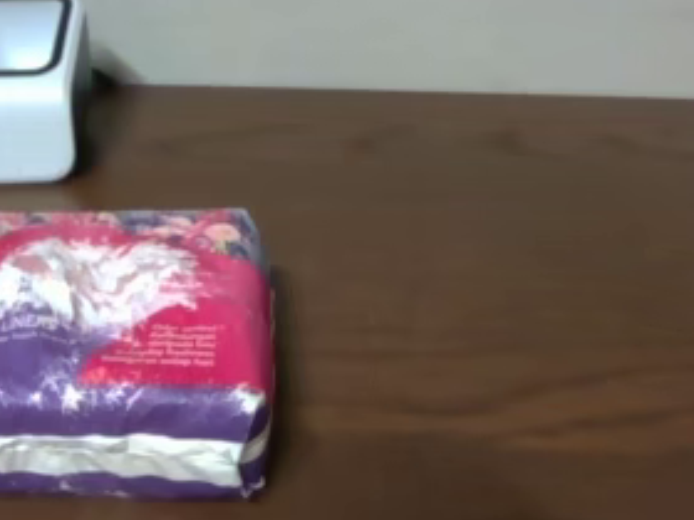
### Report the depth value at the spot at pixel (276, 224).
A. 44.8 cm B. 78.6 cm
A

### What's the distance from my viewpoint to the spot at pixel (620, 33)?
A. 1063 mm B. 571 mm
B

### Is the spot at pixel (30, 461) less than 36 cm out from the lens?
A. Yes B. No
A

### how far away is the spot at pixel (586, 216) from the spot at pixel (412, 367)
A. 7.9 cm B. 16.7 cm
B

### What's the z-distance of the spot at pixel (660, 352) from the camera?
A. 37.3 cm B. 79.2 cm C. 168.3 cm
A

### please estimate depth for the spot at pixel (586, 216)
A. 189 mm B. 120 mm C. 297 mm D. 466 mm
D

